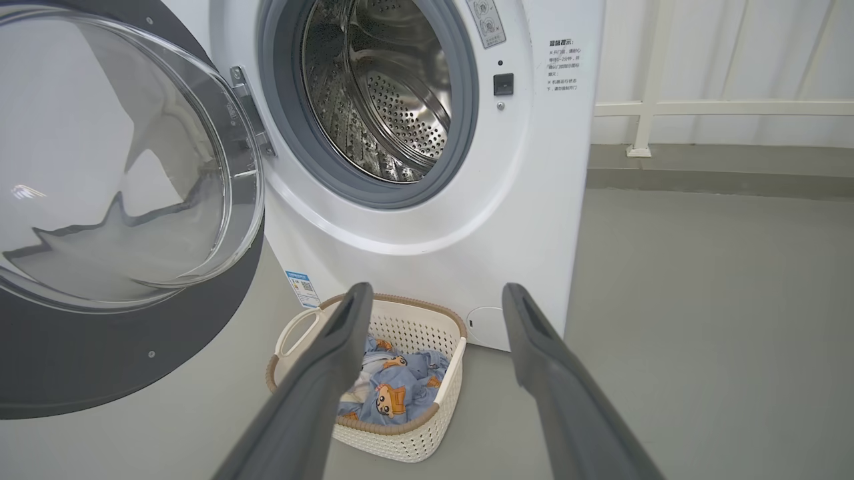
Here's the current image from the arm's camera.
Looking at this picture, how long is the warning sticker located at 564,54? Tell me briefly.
I'd say 0.046 m.

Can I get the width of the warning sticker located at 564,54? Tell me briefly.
0.031 m wide.

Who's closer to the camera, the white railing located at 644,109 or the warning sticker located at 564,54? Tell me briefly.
The warning sticker is the nearer one.

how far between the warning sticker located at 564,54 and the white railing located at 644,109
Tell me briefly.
I'd say 0.865 m.

